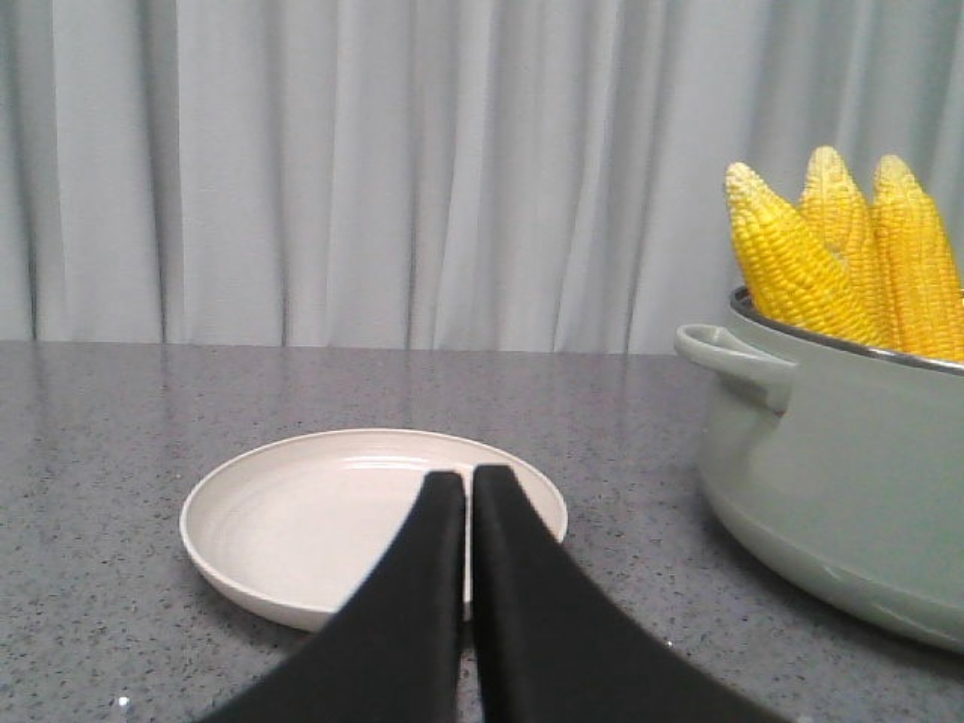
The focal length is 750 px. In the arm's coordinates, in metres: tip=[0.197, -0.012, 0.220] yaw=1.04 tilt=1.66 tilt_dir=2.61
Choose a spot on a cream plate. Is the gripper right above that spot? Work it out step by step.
Cream plate: pixel (286, 527)
Going straight down, the gripper lands: below the picture
Error right in the picture ≈ -0.081 m
Error up in the picture ≈ 0.253 m
Picture right, in the arm's axes = (cos(yaw), sin(yaw)) = (cos(1.04), sin(1.04)) = (0.506, 0.862)
Picture up, in the arm's axes = (-sin(yaw), cos(yaw)) = (-0.862, 0.506)
Move = error right · picture right + error up · picture up = -0.081 · (0.506, 0.862) + 0.253 · (-0.862, 0.506) = (-0.259, 0.058) m
New position = tip + move = (0.197, -0.012) + (-0.259, 0.058) = (-0.062, 0.046) m
Length of the move = √((-0.259)² + 0.058²) = 0.265 m
Lined up (within 0.02 m)? 0.265 ≥ 0.02, so no
